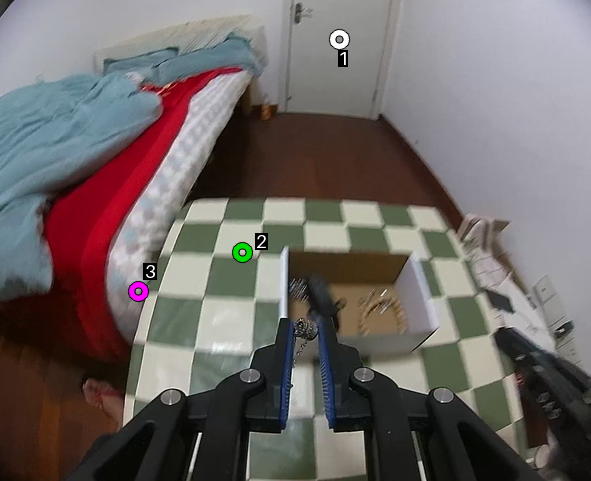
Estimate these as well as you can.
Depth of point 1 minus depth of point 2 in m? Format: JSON {"value_m": 1.175}
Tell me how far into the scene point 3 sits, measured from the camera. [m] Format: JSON {"value_m": 0.352}
